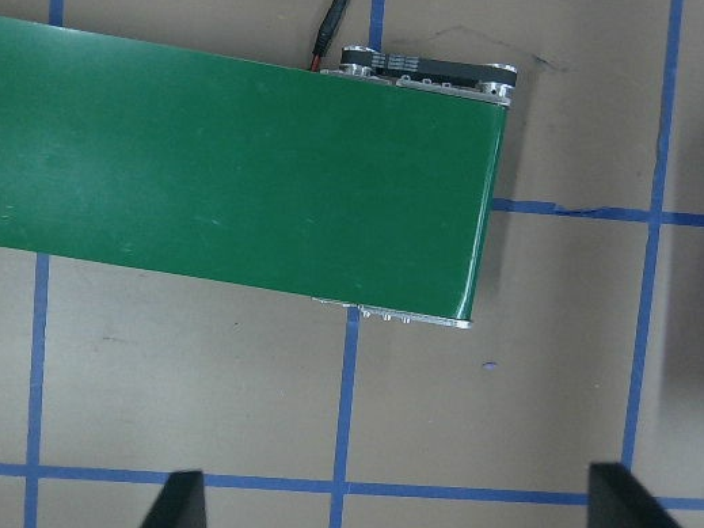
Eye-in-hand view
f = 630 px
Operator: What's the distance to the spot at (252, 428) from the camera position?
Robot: 51.1 cm
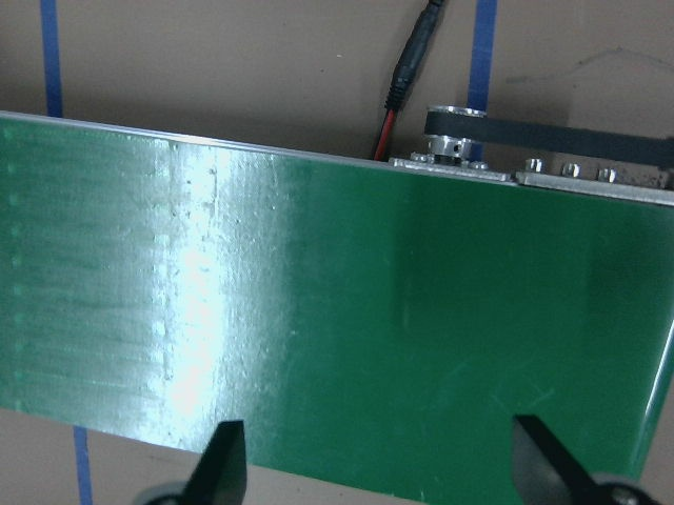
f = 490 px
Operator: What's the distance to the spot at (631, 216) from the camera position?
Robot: 18.5 cm
